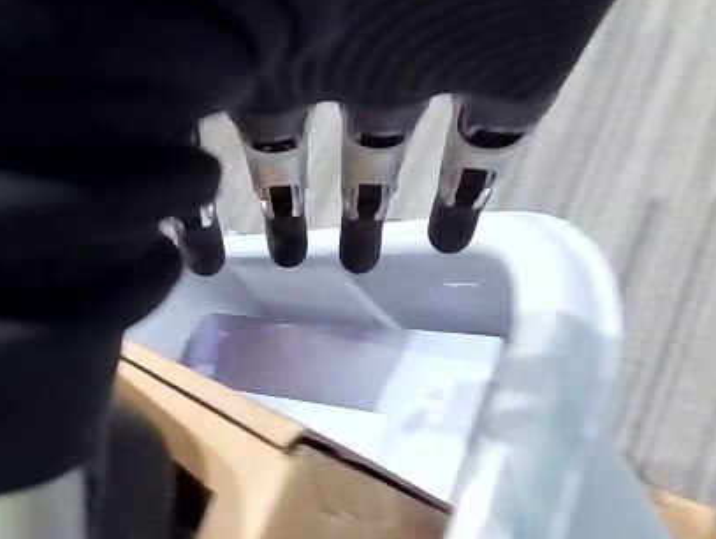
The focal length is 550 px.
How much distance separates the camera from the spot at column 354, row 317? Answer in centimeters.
Estimated at 36.5 cm.
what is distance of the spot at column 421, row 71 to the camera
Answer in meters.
I'd say 0.091 m.
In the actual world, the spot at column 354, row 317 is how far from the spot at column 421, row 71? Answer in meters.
It's about 0.280 m.
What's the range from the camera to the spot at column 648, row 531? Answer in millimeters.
I'd say 321 mm.
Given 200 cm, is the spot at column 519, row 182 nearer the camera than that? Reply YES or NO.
YES.
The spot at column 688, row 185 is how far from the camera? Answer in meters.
Around 0.759 m.
